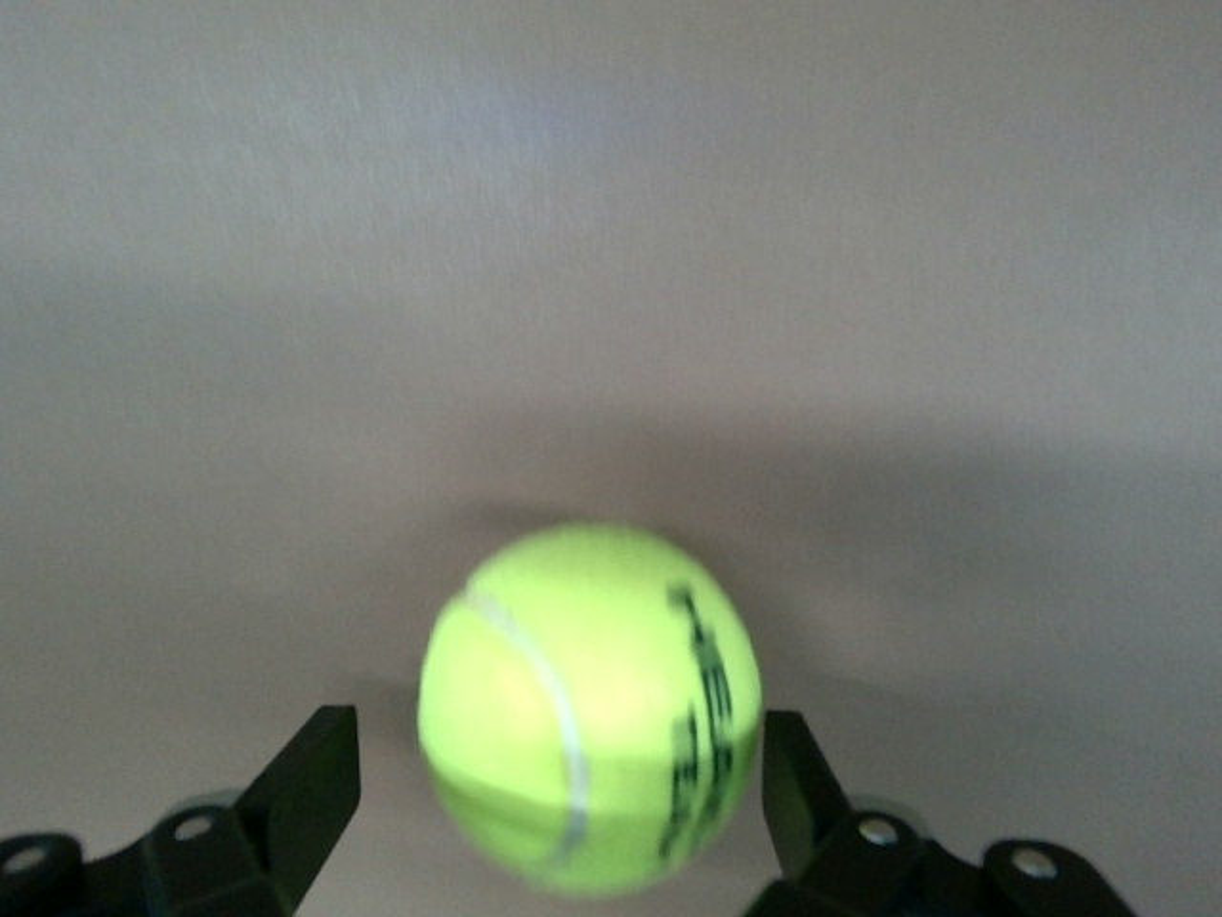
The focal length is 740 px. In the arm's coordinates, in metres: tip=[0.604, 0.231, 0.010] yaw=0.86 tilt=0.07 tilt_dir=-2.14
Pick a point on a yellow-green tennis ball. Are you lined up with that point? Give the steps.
Yellow-green tennis ball: pixel (587, 721)
Where the gripper would land: (566, 730)
Error right in the image: about 0.008 m
Error up in the image: about 0.021 m
Image right, in the arm's axes = (cos(yaw), sin(yaw)) = (cos(0.86), sin(0.86)) = (0.652, 0.758)
Image up, in the arm's axes = (-sin(yaw), cos(yaw)) = (-0.758, 0.652)
Move = error right * image right + error up * image up = 0.008 * (0.652, 0.758) + 0.021 * (-0.758, 0.652) = (-0.011, 0.020) m
New position = tip + move = (0.604, 0.231) + (-0.011, 0.020) = (0.593, 0.251) m
Distance to move = sqrt((-0.011)^2 + 0.020^2) = 0.023 m
Lined up (within 0.02 m)? 0.023 >= 0.02, so no
